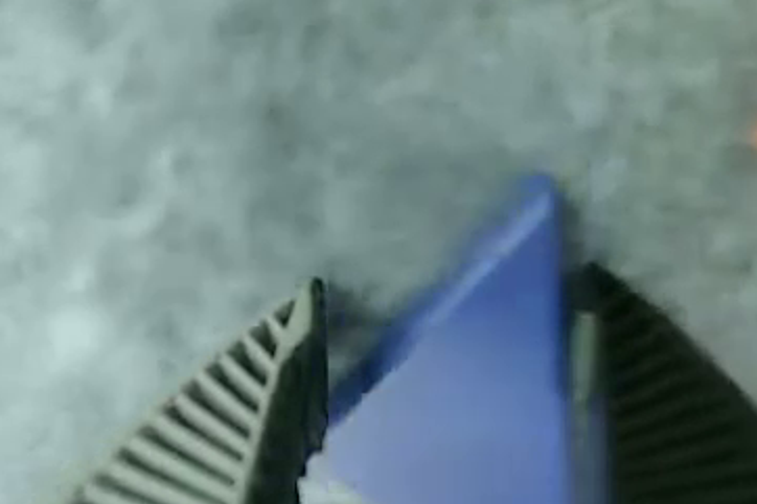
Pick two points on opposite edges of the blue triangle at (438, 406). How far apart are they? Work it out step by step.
Physical size ~ 2.9 cm
Opposite edges: (333, 411), (567, 401)
Size in pixels = sqrt((567 - 333)**2 + (411 - 401)**2) = 234 px
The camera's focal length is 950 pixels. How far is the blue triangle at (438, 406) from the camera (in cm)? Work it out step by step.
Depth = focal length * physical size / size in pixels = 950 * 2.9 / 234 = 11.8 cm
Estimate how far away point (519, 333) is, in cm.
11.2
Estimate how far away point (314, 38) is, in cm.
10.7
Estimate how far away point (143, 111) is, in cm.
11.3
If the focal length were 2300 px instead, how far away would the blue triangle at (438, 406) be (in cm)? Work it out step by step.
Depth = focal length * physical size / size in pixels = 2300 * 2.9 / 234 = 28.5 cm
